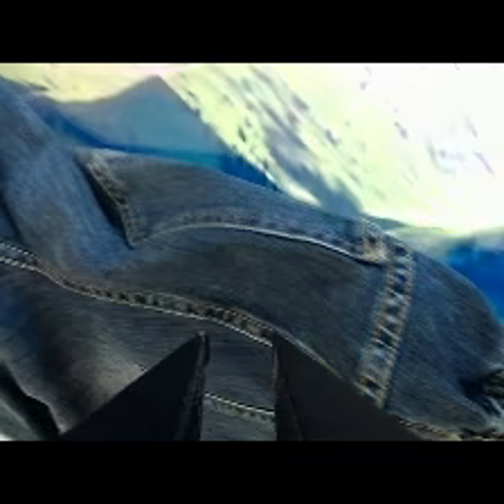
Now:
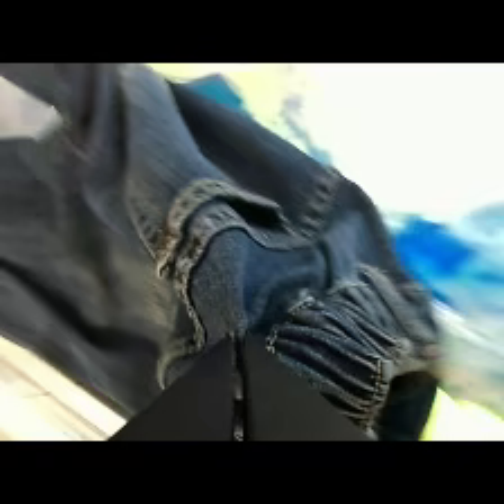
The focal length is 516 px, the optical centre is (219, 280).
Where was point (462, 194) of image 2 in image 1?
out of view
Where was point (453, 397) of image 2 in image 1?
out of view
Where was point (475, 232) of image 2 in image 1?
out of view
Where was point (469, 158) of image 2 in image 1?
out of view
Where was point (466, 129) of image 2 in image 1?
out of view
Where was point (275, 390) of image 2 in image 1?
on the gripper
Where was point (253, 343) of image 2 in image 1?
on the gripper
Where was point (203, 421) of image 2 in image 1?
on the gripper
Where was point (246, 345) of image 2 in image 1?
on the gripper
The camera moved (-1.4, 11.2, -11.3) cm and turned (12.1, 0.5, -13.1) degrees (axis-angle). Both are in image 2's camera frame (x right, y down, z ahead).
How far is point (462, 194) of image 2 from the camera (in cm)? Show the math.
Same point in image 1: out of view, so can't triangulate
Depth ≈ 36.3 cm
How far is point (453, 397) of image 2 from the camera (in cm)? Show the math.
Same point in image 1: out of view, so can't triangulate
Depth ≈ 37.3 cm
